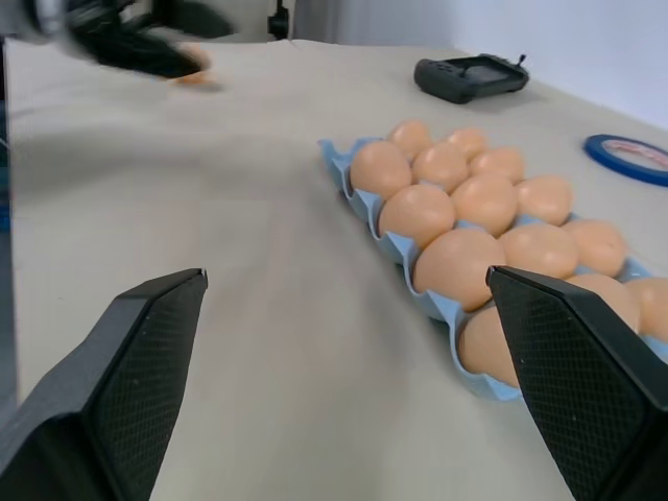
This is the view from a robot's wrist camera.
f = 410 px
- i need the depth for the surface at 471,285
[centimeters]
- 20.4 cm
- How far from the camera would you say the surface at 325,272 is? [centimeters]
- 25.2 cm
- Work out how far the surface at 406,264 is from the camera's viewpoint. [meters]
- 0.222 m
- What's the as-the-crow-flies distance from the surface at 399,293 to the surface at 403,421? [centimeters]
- 8.4 cm
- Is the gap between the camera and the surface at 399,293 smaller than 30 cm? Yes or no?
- yes
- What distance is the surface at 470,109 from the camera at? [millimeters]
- 571 mm
